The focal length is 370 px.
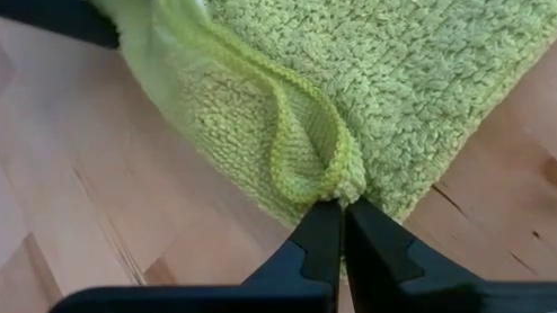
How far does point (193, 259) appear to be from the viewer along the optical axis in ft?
0.449

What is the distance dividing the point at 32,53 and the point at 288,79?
0.470 feet

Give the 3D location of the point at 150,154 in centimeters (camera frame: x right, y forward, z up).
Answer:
(-5.0, 14.8, 0.1)

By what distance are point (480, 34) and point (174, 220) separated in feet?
0.392

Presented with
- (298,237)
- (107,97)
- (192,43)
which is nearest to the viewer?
(298,237)

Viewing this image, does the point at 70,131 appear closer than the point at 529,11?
No

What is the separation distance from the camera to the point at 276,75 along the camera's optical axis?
0.374 feet

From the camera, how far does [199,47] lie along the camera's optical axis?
12.5cm

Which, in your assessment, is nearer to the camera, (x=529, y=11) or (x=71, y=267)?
(x=529, y=11)

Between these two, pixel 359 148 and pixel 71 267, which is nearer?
pixel 359 148

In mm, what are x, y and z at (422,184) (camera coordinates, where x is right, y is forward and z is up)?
(39, 97, -8)

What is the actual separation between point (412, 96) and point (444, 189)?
0.028 metres

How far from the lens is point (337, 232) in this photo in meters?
0.078

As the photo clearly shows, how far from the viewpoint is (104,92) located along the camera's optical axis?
0.526 feet

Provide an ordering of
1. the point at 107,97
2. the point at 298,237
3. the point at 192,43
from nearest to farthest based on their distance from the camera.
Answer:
the point at 298,237
the point at 192,43
the point at 107,97

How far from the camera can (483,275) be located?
94 millimetres

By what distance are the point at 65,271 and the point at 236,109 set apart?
112mm

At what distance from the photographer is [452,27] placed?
97mm

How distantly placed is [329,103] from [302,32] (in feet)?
0.090

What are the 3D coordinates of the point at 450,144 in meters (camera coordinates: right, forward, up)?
(0.046, 0.094, 0.003)

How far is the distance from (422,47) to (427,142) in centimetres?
2.8

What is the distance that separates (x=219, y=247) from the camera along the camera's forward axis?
13.2cm

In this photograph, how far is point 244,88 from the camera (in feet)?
0.390
